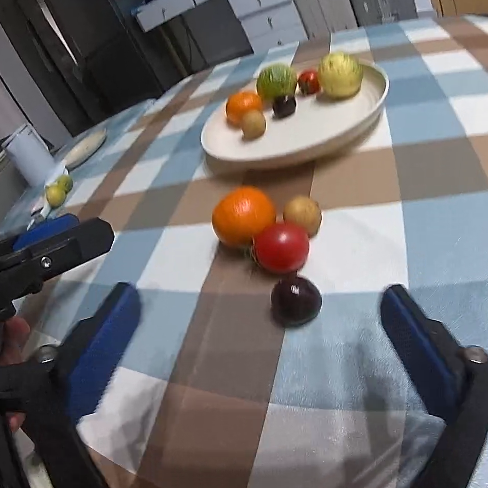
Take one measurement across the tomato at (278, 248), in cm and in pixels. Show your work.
True size ≈ 3.2 cm
Endpoints: (253, 248), (309, 248)
Size in the image = 309 − 253 = 56 px
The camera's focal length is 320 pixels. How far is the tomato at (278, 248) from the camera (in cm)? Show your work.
Depth = focal length × true size / size in the image = 320 × 3.2 / 56 = 18.3 cm
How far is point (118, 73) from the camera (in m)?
2.038
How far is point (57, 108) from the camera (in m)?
2.510
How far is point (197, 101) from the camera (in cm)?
51.8
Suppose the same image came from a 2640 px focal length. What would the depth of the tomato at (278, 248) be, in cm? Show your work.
Depth = focal length × true size / size in the image = 2640 × 3.2 / 56 = 150.9 cm
